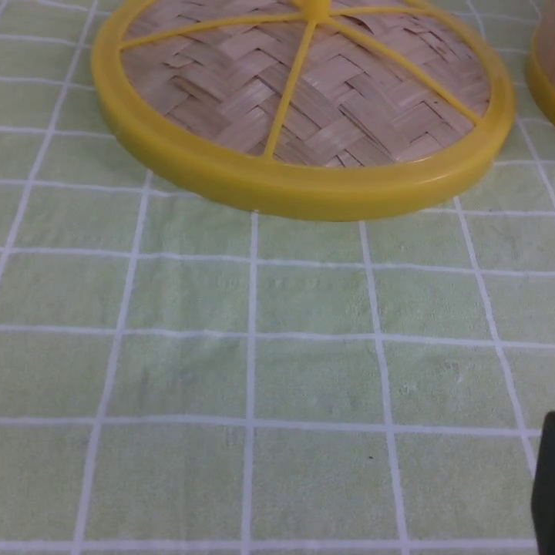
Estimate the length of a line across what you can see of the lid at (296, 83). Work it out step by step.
Real size ≈ 18.1 cm
Endpoints: (130, 83), (488, 83)
Size in the image = 488 − 130 = 358 px
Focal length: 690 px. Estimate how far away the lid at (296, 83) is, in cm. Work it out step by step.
Depth = focal length × real size ÷ size in the image = 690 × 18.1 ÷ 358 = 34.9 cm
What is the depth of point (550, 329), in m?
0.277
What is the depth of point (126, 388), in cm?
23.2
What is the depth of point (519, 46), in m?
0.439
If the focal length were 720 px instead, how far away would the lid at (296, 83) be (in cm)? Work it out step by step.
Depth = focal length × real size ÷ size in the image = 720 × 18.1 ÷ 358 = 36.4 cm
